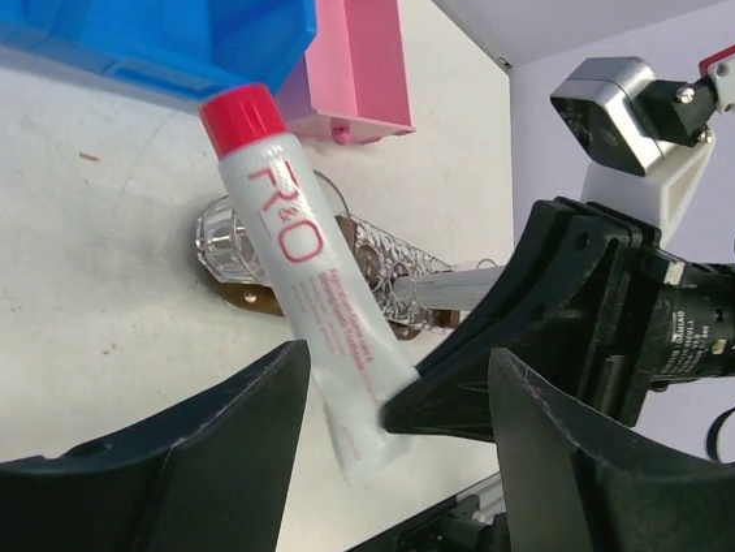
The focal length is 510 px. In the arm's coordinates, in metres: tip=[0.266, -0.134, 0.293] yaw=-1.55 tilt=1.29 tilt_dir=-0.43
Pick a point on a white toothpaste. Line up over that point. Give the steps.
White toothpaste: at (362, 366)
Going straight down, the gripper lands at: (20, 364)
Error right in the picture ≈ 0.038 m
Error up in the picture ≈ -0.002 m
Picture right, in the arm's axes = (cos(yaw), sin(yaw)) = (cos(-1.55), sin(-1.55)) = (0.021, -1.000)
Picture up, in the arm's axes = (-sin(yaw), cos(yaw)) = (1.000, 0.021)
Move = error right × picture right + error up × picture up = 0.038 × (0.021, -1.000) + (-0.002) × (1.000, 0.021) = (-0.001, -0.038) m
Target = tip + move = (0.266, -0.134) + (-0.001, -0.038) = (0.265, -0.172) m
Distance to move = √((-0.001)² + (-0.038)²) = 0.038 m
Lined up before moving (within 0.02 m)? 0.038 ≥ 0.02, so no
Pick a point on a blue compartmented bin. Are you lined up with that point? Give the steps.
Blue compartmented bin: at (191, 38)
Going straight down, the gripper lands at: (20, 364)
Error right in the picture ≈ 0.079 m
Error up in the picture ≈ 0.258 m
Picture right, in the arm's axes = (cos(yaw), sin(yaw)) = (cos(-1.55), sin(-1.55)) = (0.021, -1.000)
Picture up, in the arm's axes = (-sin(yaw), cos(yaw)) = (1.000, 0.021)
Move = error right × picture right + error up × picture up = 0.079 × (0.021, -1.000) + 0.258 × (1.000, 0.021) = (0.260, -0.074) m
Target = tip + move = (0.266, -0.134) + (0.260, -0.074) = (0.526, -0.208) m
Distance to move = √(0.260² + (-0.074)²) = 0.270 m
Lined up (within 0.02 m)? 0.270 ≥ 0.02, so no
